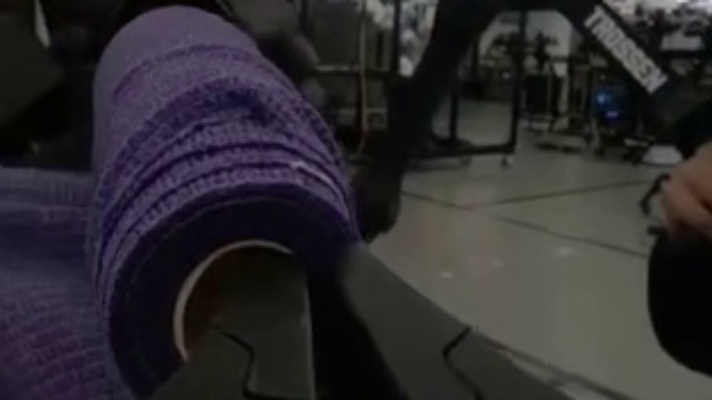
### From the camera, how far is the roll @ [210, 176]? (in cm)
Roughly 10.0cm.

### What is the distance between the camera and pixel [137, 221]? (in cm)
About 9.9cm from the camera.

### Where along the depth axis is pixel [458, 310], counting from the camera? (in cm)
Somewhere near 315.2cm.

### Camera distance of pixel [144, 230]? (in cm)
9.7cm or so.

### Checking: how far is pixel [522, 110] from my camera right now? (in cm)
Depth: 581.8cm.

